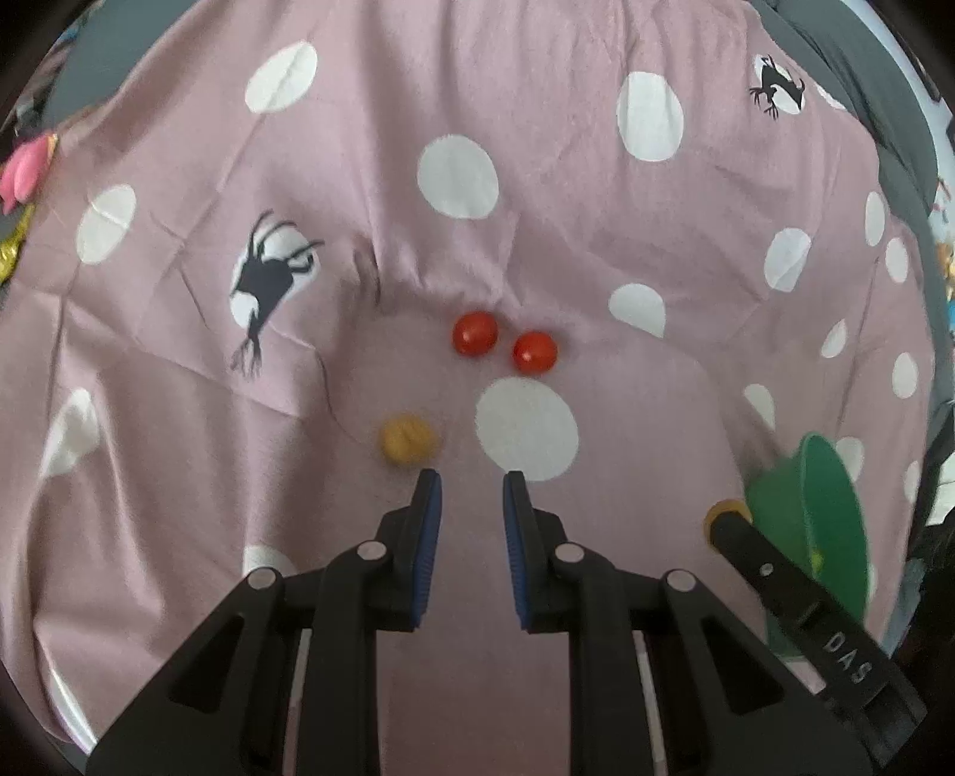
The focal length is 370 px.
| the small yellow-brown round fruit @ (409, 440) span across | 2.9 cm |
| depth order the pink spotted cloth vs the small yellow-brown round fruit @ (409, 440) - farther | The pink spotted cloth |
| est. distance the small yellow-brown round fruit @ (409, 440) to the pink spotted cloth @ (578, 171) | 22.9 cm |
